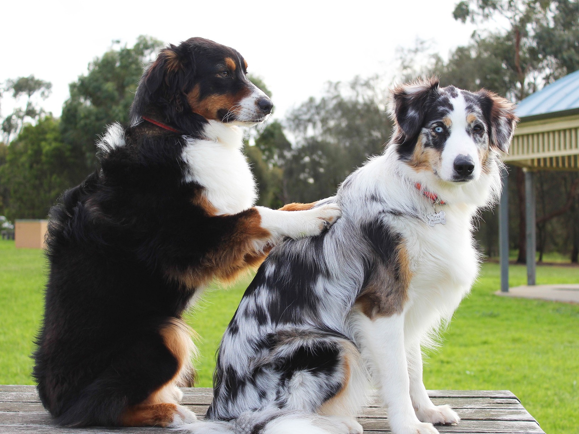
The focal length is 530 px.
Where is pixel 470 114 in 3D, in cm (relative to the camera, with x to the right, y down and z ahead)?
(96, -54, 281)

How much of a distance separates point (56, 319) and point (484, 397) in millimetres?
2770

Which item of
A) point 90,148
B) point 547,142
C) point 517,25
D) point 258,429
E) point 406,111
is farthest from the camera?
point 90,148

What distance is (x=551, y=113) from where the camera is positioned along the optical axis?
1118 centimetres

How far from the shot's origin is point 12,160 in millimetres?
47569

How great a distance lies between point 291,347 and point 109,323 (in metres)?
0.98

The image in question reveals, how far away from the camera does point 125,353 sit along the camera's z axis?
2755 mm

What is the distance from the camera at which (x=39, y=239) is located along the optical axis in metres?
30.4

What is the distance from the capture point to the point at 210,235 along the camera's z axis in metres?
2.90

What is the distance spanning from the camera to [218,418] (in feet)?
9.05

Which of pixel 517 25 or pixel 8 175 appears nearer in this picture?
pixel 517 25

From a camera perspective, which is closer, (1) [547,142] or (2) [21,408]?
(2) [21,408]

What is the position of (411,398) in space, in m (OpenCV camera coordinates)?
(0.69, 1.03, 3.00)

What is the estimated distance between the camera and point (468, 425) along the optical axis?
9.78 feet

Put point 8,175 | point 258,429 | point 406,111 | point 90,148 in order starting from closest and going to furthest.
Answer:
point 258,429
point 406,111
point 90,148
point 8,175

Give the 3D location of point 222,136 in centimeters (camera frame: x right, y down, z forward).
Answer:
(-42, -50, 331)

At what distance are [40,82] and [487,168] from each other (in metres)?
71.9

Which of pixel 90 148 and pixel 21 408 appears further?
pixel 90 148

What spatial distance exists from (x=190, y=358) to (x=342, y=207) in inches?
48.0

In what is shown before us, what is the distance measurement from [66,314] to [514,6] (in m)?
30.0

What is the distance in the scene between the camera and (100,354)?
2755 mm

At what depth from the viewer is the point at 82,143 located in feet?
105

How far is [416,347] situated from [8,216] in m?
52.3
